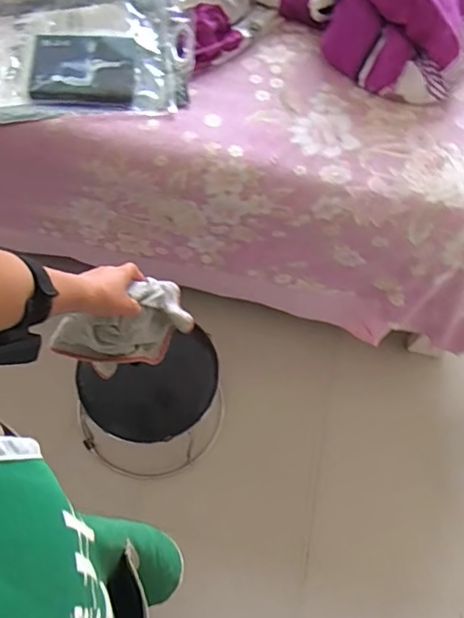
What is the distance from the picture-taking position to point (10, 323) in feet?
1.567

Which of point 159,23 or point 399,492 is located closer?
point 159,23

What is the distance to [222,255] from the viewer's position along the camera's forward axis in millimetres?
1191

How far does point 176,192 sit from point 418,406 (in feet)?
2.607

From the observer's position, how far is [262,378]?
130.0 cm

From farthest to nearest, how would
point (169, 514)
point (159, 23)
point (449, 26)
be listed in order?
point (169, 514)
point (159, 23)
point (449, 26)

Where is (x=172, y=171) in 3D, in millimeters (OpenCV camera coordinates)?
(-115, -265, 1022)

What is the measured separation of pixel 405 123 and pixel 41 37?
76.7 centimetres

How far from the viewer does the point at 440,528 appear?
1.227 meters

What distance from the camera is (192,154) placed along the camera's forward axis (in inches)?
40.14

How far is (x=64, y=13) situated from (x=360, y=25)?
24.22 inches

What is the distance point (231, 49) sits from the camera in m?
1.135

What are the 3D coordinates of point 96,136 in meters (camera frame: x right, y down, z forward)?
(-0.266, -0.337, 1.036)

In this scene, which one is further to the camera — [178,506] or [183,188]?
[178,506]

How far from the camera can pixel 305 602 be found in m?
1.185

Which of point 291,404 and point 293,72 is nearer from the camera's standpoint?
point 293,72

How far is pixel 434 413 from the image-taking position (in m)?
1.360

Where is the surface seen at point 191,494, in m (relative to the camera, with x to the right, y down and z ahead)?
(-0.093, 0.430, 1.242)

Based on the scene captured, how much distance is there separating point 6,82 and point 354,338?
947 millimetres

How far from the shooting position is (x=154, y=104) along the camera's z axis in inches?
41.87

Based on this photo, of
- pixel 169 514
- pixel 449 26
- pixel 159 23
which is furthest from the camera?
pixel 169 514

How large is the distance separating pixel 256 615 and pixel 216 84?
3.751 ft

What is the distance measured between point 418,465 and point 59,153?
3.489 feet
